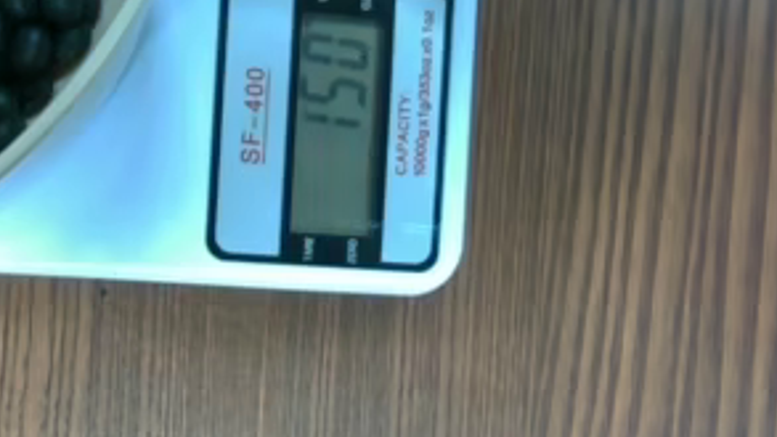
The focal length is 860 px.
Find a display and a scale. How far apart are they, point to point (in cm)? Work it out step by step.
Display: at (332, 197), depth ~ 20.2 cm
Scale: at (261, 170), depth ~ 19.9 cm
Gap across the image ~ 1.8 cm
Depth gap = 20.2 - 19.9 = 0.3 cm
Distance = sqrt(gap across the image**2 + depth gap**2) = sqrt(1.8**2 + 0.3**2) = 1.8 cm
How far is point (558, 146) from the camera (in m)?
0.221
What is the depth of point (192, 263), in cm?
19.8
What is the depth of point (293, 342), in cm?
22.1
